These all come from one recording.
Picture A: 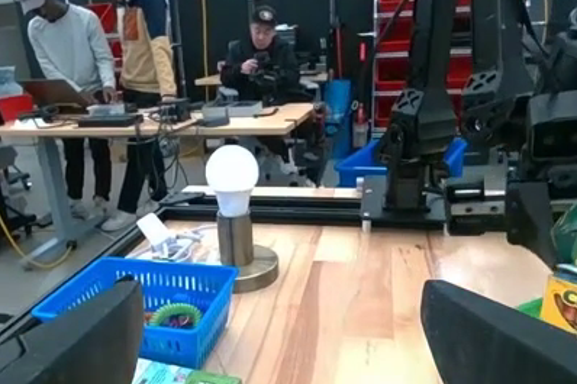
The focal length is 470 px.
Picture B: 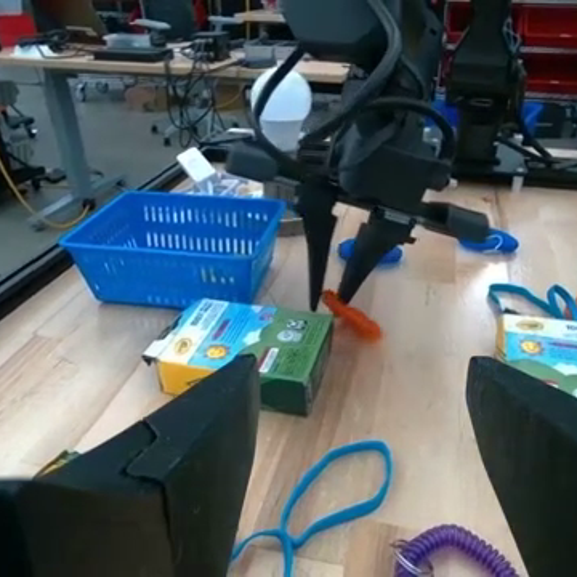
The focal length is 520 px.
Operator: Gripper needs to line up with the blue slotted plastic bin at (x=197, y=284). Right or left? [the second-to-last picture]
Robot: Left
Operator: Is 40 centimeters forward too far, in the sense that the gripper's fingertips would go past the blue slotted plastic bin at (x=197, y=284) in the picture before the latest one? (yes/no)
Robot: Yes
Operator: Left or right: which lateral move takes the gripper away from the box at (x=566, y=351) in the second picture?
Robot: Left
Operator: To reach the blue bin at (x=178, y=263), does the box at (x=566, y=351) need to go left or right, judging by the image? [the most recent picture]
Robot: Left
